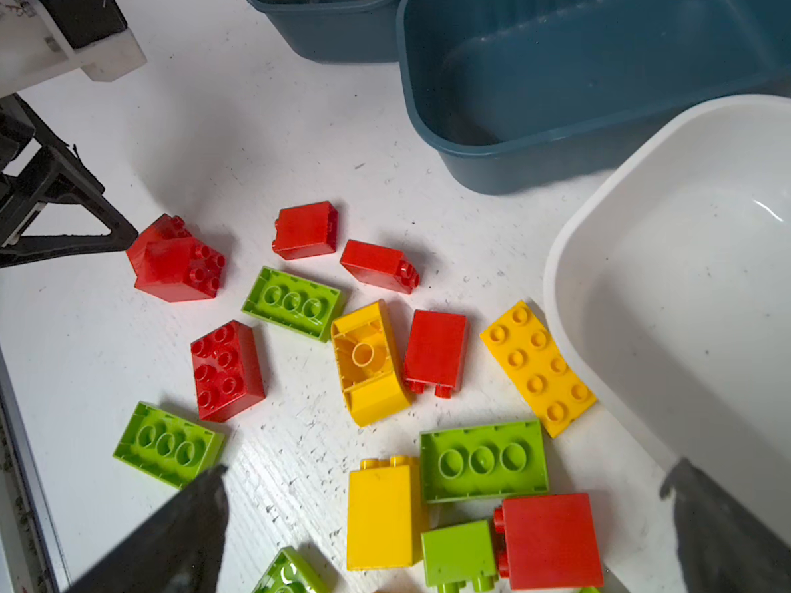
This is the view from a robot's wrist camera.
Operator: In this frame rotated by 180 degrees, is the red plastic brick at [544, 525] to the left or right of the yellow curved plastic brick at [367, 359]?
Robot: left
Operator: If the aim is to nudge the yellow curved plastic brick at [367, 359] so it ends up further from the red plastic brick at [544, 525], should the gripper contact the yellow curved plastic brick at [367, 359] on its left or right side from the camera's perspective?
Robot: right
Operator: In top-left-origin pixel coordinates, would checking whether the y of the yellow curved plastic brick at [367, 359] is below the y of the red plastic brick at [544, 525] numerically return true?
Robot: yes
